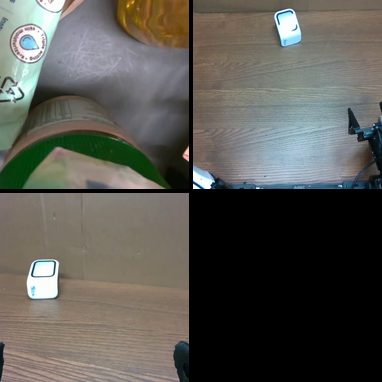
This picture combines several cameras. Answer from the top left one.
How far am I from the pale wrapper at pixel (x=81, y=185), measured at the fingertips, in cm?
The pale wrapper at pixel (x=81, y=185) lies roughly 4.7 cm from the fingertips.
